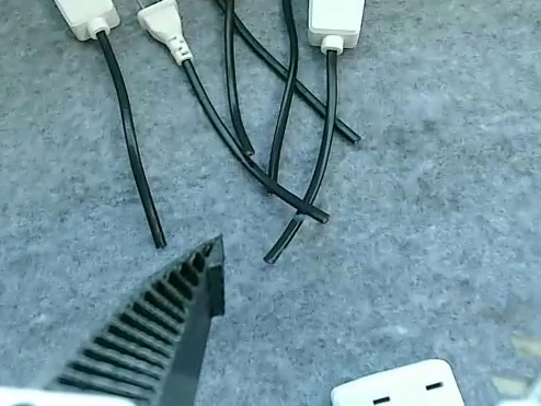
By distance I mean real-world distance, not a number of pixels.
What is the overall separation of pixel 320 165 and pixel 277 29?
0.083 m

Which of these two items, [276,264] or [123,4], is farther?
[123,4]

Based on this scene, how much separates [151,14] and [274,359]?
188mm

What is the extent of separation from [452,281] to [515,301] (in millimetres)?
26

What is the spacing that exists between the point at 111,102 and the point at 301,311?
0.145 metres

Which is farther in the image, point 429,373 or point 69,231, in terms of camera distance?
point 69,231

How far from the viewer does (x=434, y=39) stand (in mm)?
253

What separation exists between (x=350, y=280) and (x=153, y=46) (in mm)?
161

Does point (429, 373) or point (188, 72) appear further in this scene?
point (188, 72)

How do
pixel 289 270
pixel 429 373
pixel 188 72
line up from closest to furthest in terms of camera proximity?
pixel 429 373 → pixel 289 270 → pixel 188 72

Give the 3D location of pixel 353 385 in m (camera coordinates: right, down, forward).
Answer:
(0.032, 0.072, 0.200)

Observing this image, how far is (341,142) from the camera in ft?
0.791

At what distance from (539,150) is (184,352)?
202 mm

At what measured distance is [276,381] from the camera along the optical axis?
214 millimetres

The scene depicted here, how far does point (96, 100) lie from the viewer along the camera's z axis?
0.848 ft

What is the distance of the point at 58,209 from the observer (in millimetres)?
244

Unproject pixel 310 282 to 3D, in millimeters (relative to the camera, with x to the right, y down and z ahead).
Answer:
(18, 36, 224)

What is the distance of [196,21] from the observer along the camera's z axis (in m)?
0.267

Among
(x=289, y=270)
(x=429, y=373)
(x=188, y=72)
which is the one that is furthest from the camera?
(x=188, y=72)

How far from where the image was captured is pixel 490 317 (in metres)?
0.215

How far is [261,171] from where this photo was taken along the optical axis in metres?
0.236

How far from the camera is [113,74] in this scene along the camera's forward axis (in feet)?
0.824

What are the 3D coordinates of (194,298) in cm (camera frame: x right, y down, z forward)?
(-1.7, 2.1, 10.8)
